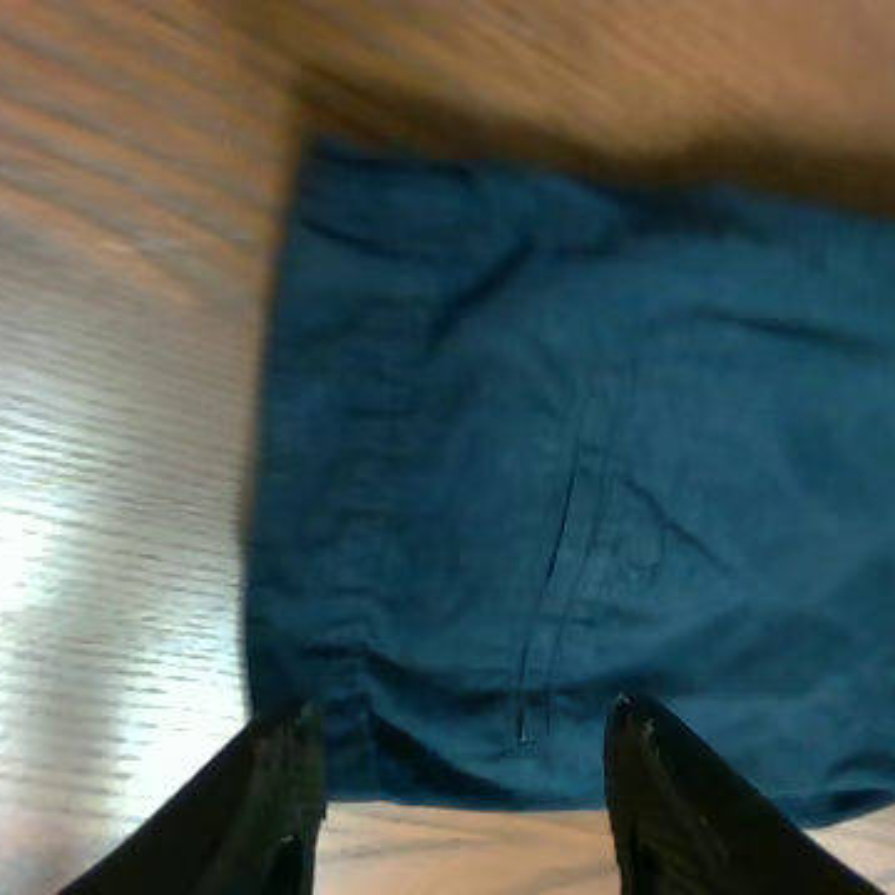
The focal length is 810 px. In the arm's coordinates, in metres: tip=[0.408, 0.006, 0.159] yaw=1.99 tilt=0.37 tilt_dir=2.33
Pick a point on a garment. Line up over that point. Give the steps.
Garment: at (771, 461)
Spot straight below the gripper: (272, 387)
Offset right in the image: about 0.185 m
Offset up in the image: about -0.042 m
Image right, in the arm's axes = (cos(yaw), sin(yaw)) = (cos(1.99), sin(1.99)) = (-0.407, 0.913)
Image up, in the arm's axes = (-sin(yaw), cos(yaw)) = (-0.913, -0.407)
Move = offset right * image right + offset up * image up = 0.185 * (-0.407, 0.913) + (-0.042) * (-0.913, -0.407) = (-0.037, 0.186) m
Target = tip + move = (0.408, 0.006) + (-0.037, 0.186) = (0.371, 0.192) m
Length of the move = sqrt((-0.037)^2 + 0.186^2) = 0.190 m
Lined up already (within 0.02 m)? 0.190 >= 0.02, so no
